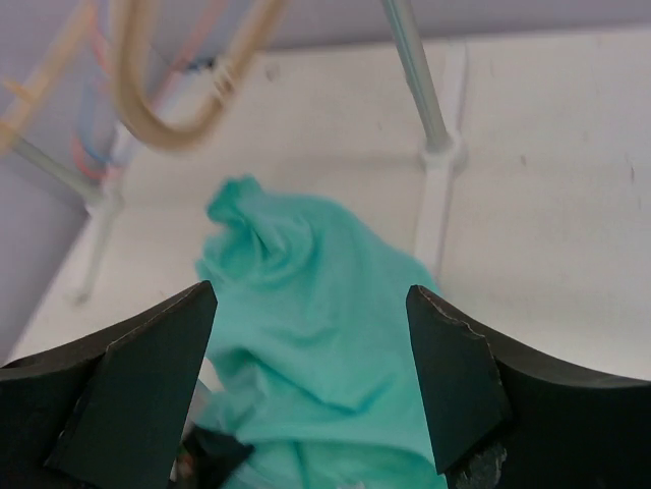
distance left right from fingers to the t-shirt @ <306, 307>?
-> left 1.7 centimetres
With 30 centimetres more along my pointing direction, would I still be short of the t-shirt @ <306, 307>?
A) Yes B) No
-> B
